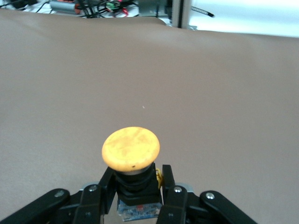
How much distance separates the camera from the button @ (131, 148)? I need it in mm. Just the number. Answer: 117
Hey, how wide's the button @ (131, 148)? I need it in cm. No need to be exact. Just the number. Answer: 4
